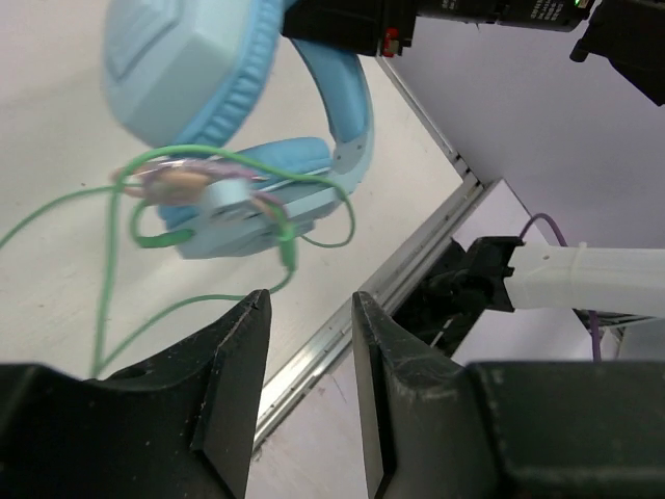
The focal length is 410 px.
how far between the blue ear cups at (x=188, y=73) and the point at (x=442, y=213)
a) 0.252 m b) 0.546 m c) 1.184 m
b
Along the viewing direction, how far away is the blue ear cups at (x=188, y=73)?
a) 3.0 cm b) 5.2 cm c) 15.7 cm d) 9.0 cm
c
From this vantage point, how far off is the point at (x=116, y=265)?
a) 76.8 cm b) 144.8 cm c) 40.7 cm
c
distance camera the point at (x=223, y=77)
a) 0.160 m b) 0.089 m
a
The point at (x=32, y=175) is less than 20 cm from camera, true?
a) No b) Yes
a
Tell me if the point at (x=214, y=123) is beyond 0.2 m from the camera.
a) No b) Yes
a
